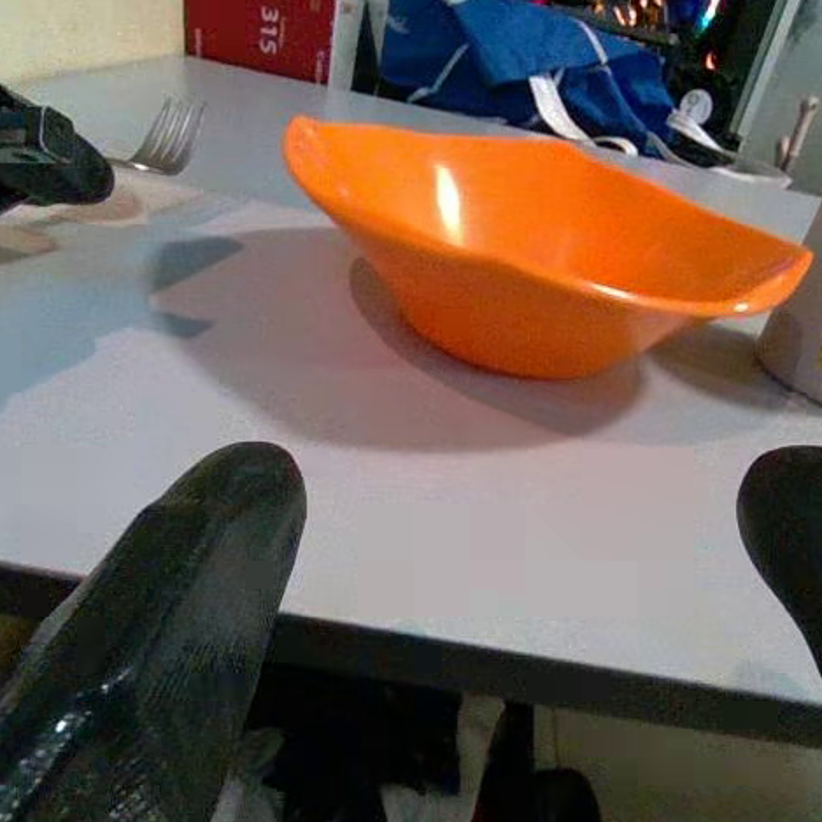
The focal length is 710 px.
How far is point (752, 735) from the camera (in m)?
0.161
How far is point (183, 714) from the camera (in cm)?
6.3
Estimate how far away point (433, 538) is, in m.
0.181
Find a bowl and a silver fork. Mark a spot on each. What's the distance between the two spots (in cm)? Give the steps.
Bowl: pixel (635, 267), depth: about 31.6 cm
Silver fork: pixel (163, 153), depth: about 32.7 cm
Difference across the image: about 22.3 cm
Depth difference = 32.7 - 31.6 = 1.1 cm
Straight-line distance = sqrt(difference across the image^2 + depth difference^2) = sqrt(22.3^2 + 1.1^2) = 22.3 cm
